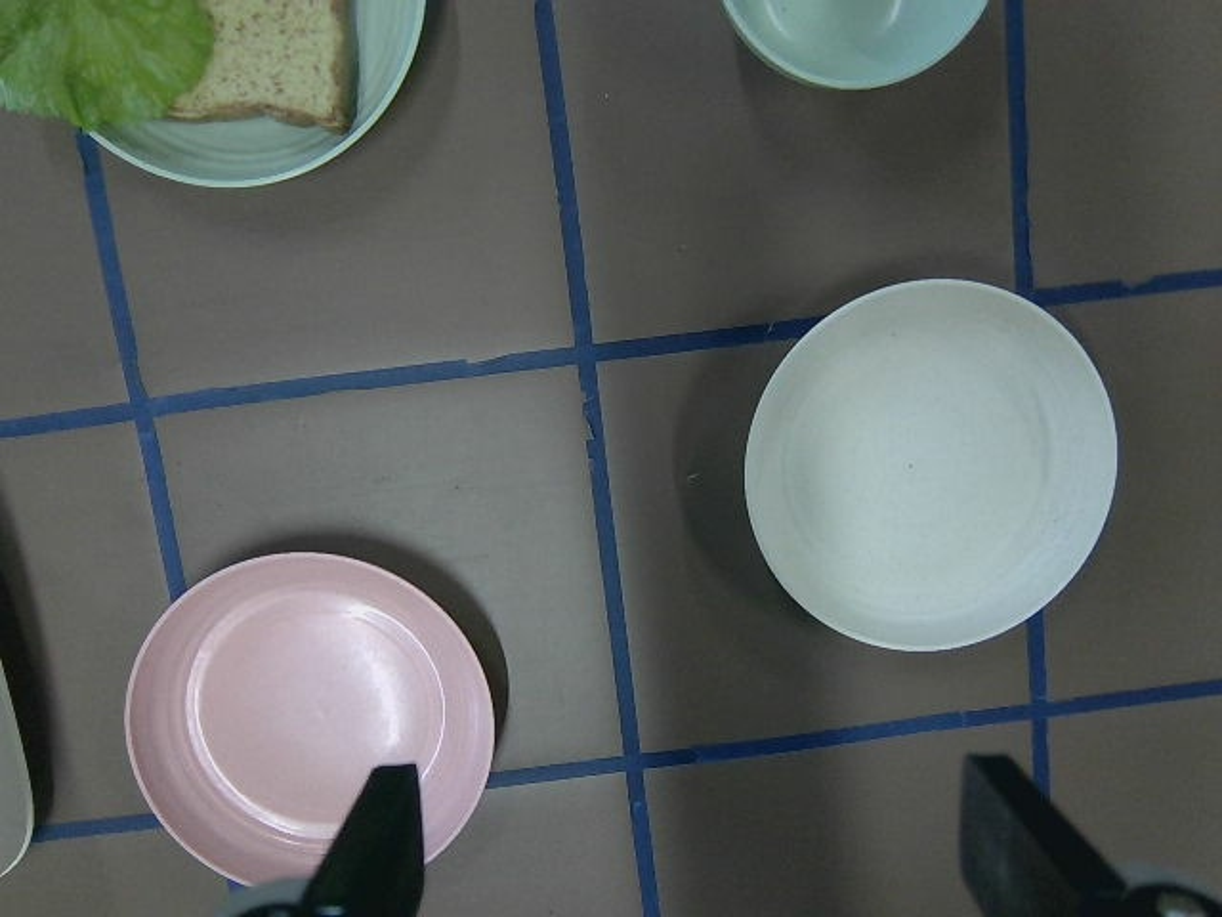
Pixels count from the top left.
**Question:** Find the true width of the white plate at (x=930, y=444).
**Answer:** 20.0 cm wide.

